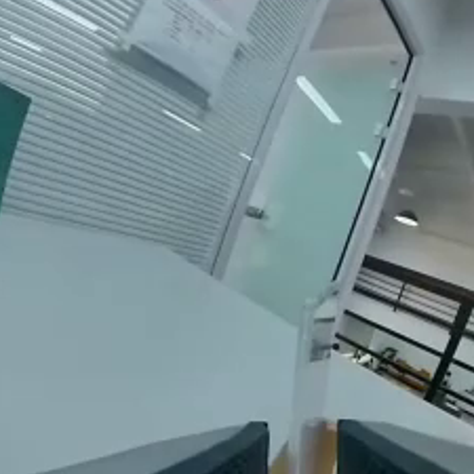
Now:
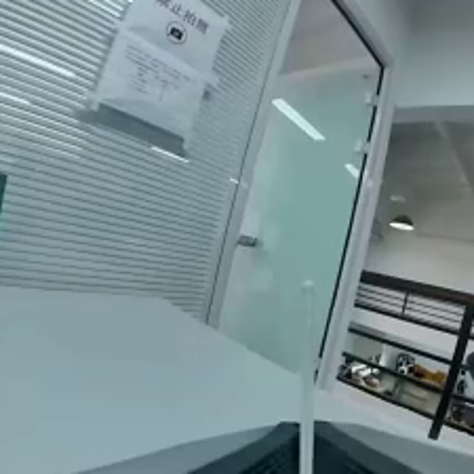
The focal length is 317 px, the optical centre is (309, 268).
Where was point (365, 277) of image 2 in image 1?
[368, 262]
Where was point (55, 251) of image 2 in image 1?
[67, 187]
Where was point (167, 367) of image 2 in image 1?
[175, 305]
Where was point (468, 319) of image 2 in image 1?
[463, 315]
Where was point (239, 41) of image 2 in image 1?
[276, 5]
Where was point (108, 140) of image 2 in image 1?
[132, 87]
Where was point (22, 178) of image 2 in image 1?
[40, 117]
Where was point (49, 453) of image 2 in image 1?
[48, 361]
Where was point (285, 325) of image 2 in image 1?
[282, 299]
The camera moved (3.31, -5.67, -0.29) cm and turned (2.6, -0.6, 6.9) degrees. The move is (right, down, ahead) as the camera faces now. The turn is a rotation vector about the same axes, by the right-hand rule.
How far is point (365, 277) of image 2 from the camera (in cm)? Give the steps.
Same point in image 1: (368, 262)
Lens distortion: small
Corrected for the turn = (368, 262) rotated by (-2.6, 0.6, -6.9) degrees = (371, 269)
Parallax in y = 269 - 277 = -8 px, too small to triangulate
Estimated depth ≈ 217.0 cm
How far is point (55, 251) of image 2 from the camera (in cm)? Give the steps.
Same point in image 1: (67, 187)
Lens distortion: too large to triangulate
Estimated depth ≈ 71.0 cm
